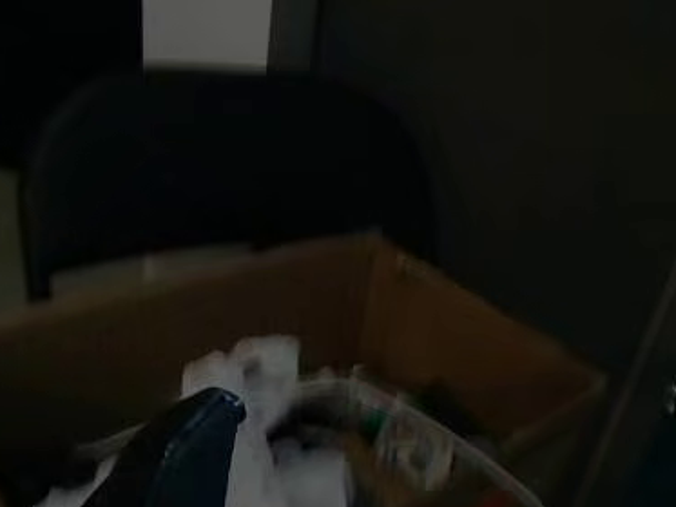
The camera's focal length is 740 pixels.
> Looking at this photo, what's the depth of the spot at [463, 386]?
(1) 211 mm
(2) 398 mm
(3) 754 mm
3
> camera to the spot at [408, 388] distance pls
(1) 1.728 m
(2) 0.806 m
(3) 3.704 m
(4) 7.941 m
2
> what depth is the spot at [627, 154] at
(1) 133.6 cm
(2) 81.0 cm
2
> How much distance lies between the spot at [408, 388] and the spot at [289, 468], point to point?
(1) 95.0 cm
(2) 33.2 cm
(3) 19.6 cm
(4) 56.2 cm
2
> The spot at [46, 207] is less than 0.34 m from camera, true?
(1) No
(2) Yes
1
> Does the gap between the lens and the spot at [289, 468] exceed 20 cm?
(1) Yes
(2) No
1
